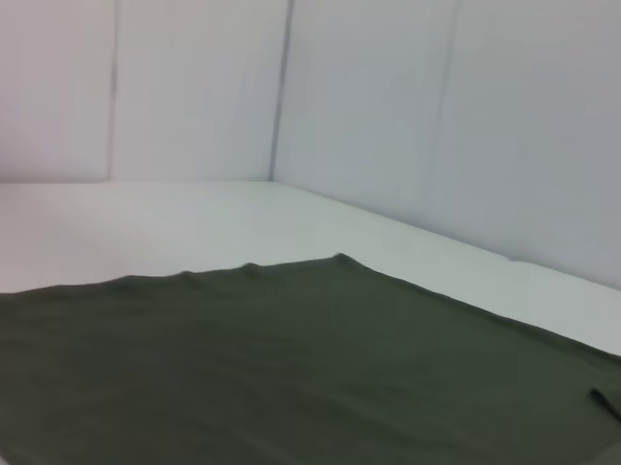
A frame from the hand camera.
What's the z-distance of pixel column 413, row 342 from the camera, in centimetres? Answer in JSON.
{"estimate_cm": 59.6}
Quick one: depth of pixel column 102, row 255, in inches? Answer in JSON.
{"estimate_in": 28.7}
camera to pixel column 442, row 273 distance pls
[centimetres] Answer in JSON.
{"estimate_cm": 86.4}
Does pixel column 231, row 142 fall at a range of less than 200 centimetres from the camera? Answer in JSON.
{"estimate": true}
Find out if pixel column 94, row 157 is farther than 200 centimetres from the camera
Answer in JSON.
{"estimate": false}
